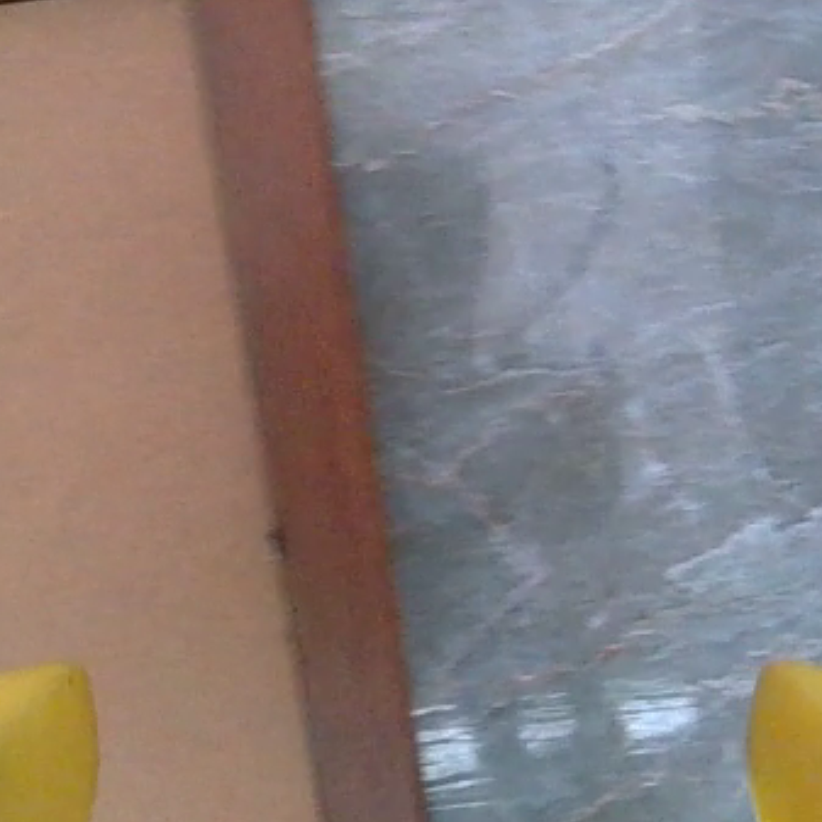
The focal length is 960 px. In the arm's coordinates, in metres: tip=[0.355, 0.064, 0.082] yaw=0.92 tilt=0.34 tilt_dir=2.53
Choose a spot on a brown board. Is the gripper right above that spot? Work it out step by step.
Brown board: pixel (1, 389)
Where the gripper would land: (427, 517)
Error right in the image ~ -0.069 m
Error up in the image ~ 0.021 m
Image right, in the arm's axes = (cos(yaw), sin(yaw)) = (cos(0.92), sin(0.92)) = (0.606, 0.796)
Image up, in the arm's axes = (-sin(yaw), cos(yaw)) = (-0.796, 0.606)
Move = error right * image right + error up * image up = -0.069 * (0.606, 0.796) + 0.021 * (-0.796, 0.606) = (-0.059, -0.042) m
Goal = tip + move = (0.355, 0.064) + (-0.059, -0.042) = (0.296, 0.022) m
Distance to move = sqrt((-0.059)**2 + (-0.042)**2) = 0.072 m
Lined up (within 0.02 m)? 0.072 >= 0.02, so no
